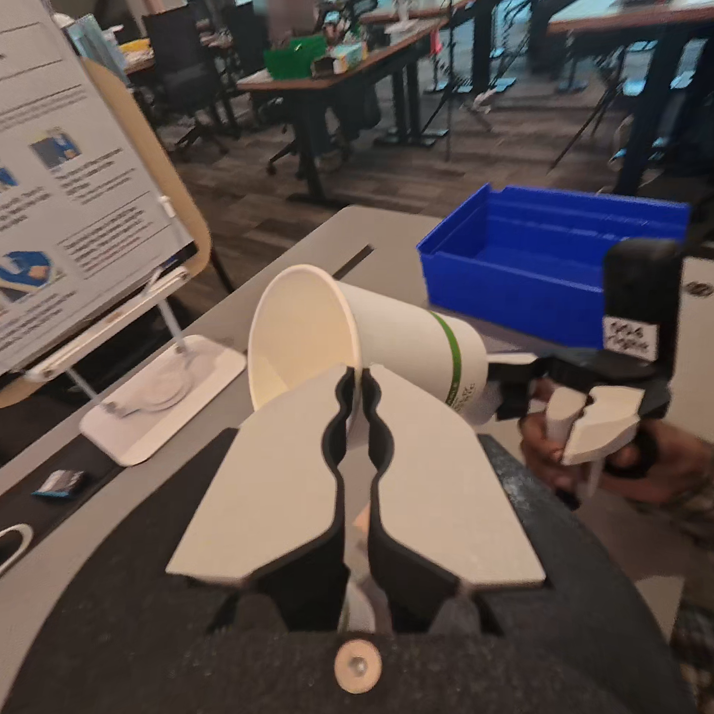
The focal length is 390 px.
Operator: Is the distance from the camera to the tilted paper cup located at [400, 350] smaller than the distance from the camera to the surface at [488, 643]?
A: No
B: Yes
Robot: A
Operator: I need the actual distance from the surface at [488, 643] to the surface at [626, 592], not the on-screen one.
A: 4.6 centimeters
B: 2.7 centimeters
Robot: B
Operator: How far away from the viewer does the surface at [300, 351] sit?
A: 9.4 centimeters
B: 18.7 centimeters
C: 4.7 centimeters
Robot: B
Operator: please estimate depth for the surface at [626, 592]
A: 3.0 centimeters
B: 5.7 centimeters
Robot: B
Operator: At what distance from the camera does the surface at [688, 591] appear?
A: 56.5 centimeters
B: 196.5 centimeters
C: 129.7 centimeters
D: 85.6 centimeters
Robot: D
